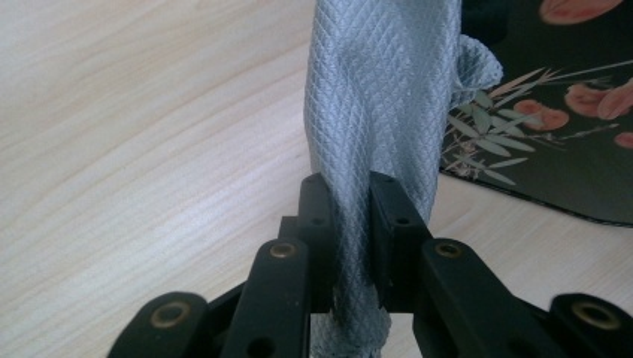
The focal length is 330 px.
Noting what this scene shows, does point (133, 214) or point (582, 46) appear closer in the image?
point (582, 46)

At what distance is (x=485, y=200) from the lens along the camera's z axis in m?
0.189

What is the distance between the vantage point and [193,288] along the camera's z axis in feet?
0.564

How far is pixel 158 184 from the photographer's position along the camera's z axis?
0.584 feet

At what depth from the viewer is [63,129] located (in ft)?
0.586

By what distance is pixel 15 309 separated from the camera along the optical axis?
0.540 ft

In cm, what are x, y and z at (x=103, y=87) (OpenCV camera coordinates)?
(-12.1, -5.2, 18.3)

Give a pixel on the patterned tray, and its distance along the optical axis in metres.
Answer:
(568,149), 0.130 metres

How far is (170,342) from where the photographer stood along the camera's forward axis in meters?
0.050

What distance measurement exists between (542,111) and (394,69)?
0.224ft

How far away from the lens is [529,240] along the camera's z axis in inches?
7.38

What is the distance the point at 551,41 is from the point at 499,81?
1.7 centimetres

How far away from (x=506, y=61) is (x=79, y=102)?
8.28 inches

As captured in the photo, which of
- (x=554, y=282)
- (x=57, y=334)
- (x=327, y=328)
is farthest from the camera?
(x=554, y=282)

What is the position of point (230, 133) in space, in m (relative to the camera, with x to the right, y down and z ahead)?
(-0.049, -0.026, 0.184)

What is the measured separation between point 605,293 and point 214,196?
0.231 metres

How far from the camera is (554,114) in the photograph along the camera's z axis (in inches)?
4.59

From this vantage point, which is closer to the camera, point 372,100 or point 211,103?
point 372,100

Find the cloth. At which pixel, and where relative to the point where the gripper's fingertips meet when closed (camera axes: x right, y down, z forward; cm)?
(381, 96), offset (0.8, -3.1, -2.3)
